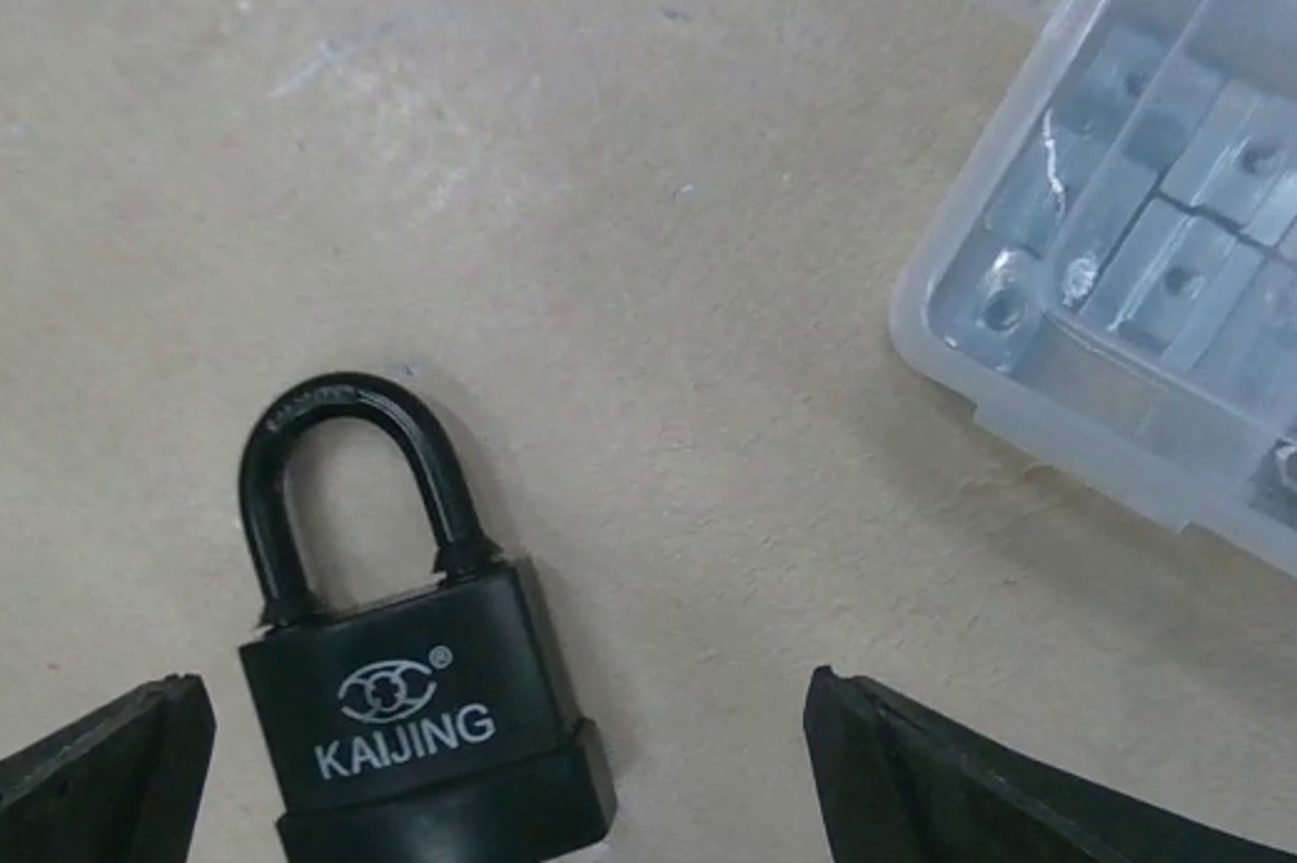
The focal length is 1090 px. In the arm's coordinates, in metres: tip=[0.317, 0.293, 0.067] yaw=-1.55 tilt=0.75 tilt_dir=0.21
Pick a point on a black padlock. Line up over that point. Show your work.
Black padlock: pixel (435, 742)
Going straight down, the gripper lands at: (547, 616)
Error right in the image ≈ -0.017 m
Error up in the image ≈ -0.019 m
Image right, in the arm's axes = (cos(yaw), sin(yaw)) = (cos(-1.55), sin(-1.55)) = (0.021, -1.000)
Image up, in the arm's axes = (-sin(yaw), cos(yaw)) = (1.000, 0.021)
Move = error right * image right + error up * image up = -0.017 * (0.021, -1.000) + (-0.019) * (1.000, 0.021) = (-0.019, 0.017) m
Target = tip + move = (0.317, 0.293) + (-0.019, 0.017) = (0.298, 0.310) m
Distance to move = sqrt((-0.019)^2 + 0.017^2) = 0.025 m
Lined up before the move (within 0.02 m)? 0.025 >= 0.02, so no
